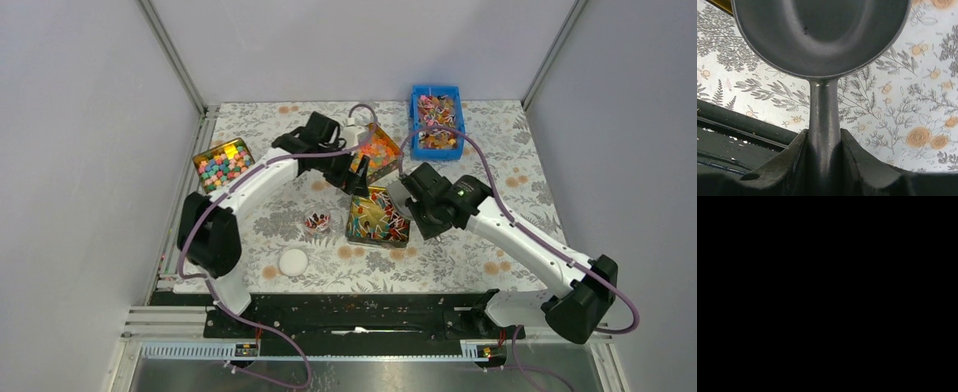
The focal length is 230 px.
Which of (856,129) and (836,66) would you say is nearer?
(836,66)

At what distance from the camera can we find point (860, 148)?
0.105 metres

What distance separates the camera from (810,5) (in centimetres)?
13.3

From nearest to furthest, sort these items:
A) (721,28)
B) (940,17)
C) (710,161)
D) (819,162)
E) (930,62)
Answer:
(819,162) < (721,28) < (940,17) < (930,62) < (710,161)

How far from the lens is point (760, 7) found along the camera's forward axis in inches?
4.63

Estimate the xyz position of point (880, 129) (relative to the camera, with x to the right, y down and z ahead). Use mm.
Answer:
(79, 47, 345)

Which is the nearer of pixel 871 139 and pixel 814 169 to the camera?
pixel 814 169

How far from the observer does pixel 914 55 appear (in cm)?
29.9

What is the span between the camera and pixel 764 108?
1.009 feet

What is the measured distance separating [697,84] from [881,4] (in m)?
0.251

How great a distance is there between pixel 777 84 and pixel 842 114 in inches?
3.91

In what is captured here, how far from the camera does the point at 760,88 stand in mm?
294

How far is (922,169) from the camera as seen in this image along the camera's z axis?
0.393 meters

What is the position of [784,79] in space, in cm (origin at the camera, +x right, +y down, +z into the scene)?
(-5.5, -2.3, 29.3)

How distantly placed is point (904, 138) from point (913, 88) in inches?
3.33

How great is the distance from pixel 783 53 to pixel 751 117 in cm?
21.2

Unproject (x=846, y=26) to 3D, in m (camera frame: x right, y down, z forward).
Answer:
(0.011, -0.041, 0.133)

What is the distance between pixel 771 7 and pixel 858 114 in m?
0.230

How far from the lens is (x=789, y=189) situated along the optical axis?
0.235 feet

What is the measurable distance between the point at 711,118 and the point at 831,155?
0.263 meters

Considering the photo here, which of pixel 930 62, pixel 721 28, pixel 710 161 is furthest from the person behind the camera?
pixel 710 161

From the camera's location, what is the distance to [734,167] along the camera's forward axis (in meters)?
0.343

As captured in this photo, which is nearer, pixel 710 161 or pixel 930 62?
pixel 930 62
